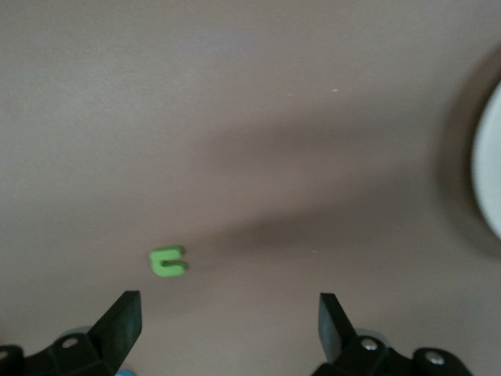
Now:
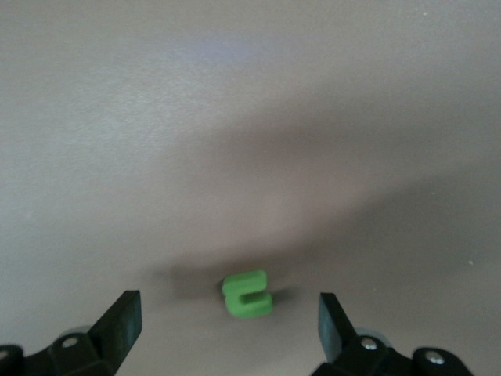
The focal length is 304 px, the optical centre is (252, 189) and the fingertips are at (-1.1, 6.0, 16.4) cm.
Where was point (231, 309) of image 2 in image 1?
[154, 269]
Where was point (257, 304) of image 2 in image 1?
[173, 268]
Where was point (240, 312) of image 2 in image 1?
[160, 271]
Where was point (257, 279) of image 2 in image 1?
[174, 251]
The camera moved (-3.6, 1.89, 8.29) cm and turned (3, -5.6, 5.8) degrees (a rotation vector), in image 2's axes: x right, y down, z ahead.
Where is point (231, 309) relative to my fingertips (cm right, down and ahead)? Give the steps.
Same point in image 1: (154, 269)
Lens distortion: small
Without the rotation = (154, 269) rotated by (-3, 5.6, -5.8) degrees = (194, 292)
Disparity in x = 194 - 231 = -37 px
Pixels from centre = 194 - 252 = -58 px
Depth = (focal length * move right - pixels from centre * move ahead) / disparity = (304 * (-3.6) - (-58) * 8.29) / (-37) = (-1094.4 - (-480.82)) / (-37) = -613.58 / (-37) = 16.6 cm
Right of the camera = (x - centre x) * depth / focal length = (231 - 252) * 16.6 / 304 = -1.1 cm
Down from the camera = (y - centre y) * depth / focal length = (309 - 189) * 16.6 / 304 = 6.6 cm
Offset = (right, down, depth) - fingertips = (-1.1, 6.6, 16.6) - (-1.1, 6.0, 16.4) = (0.0, 0.6, 0.2) cm
Between the fingers? yes
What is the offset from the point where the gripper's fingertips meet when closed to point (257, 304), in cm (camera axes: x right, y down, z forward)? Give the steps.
Same point in image 1: (173, 268)
Lens distortion: small
Without the rotation = (173, 268) rotated by (-3, 5.6, -5.8) degrees = (212, 290)
Disparity in x = 212 - 257 = -45 px
Pixels from centre = 212 - 252 = -40 px
Depth = (focal length * move right - pixels from centre * move ahead) / disparity = (304 * (-3.6) - (-40) * 8.29) / (-45) = (-1094.4 - (-331.6)) / (-45) = -762.8 / (-45) = 17.0 cm
Right of the camera = (x - centre x) * depth / focal length = (257 - 252) * 17.0 / 304 = 0.3 cm
Down from the camera = (y - centre y) * depth / focal length = (304 - 189) * 17.0 / 304 = 6.4 cm
Offset = (right, down, depth) - fingertips = (0.3, 6.4, 17.0) - (-1.1, 6.0, 16.4) = (1.4, 0.4, 0.6) cm
Between the fingers? yes
